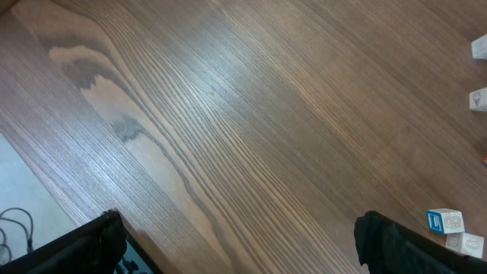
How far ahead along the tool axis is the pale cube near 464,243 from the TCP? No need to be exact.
approx. 18 cm
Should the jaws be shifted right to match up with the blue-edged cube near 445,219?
yes
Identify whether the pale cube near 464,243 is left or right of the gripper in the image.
right
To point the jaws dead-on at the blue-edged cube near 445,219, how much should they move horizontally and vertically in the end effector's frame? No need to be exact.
30 cm to the right, 19 cm down
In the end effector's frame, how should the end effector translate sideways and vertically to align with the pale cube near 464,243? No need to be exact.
32 cm to the right, 22 cm down
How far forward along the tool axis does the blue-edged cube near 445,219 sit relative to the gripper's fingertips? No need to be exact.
approx. 20 cm
